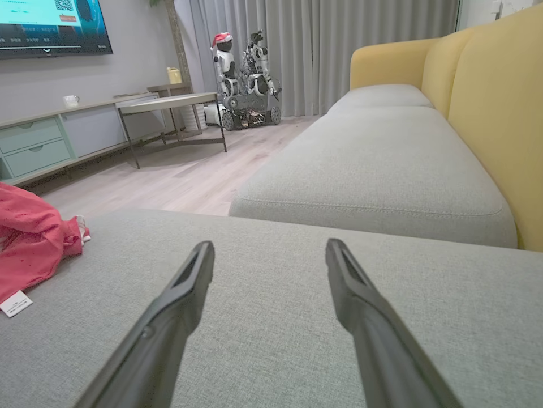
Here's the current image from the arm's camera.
Quick one: depth of the point at [9, 202]?
(A) 0.118 m (B) 0.360 m (C) 0.206 m
B
Is it the case that the point at [307, 144] lies farther from the camera than the point at [177, 160]?
(A) Yes (B) No
B
Which sits in front relative to the camera, the point at [321, 307] or the point at [481, 241]?
(A) the point at [481, 241] (B) the point at [321, 307]
B
Report the depth value at the point at [336, 36].
(A) 3.303 m (B) 1.733 m
A
Depth to the point at [521, 310], please.
(A) 0.310 m (B) 0.220 m (C) 0.157 m (D) 0.111 m
B
